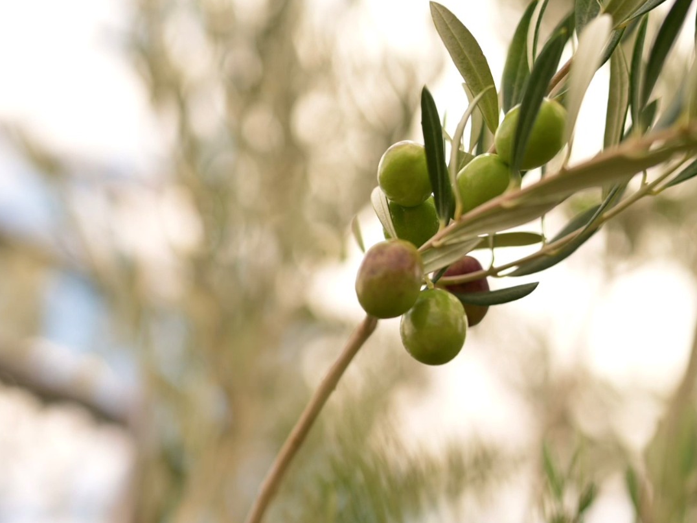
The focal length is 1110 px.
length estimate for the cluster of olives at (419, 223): 73 mm
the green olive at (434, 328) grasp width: 19 mm
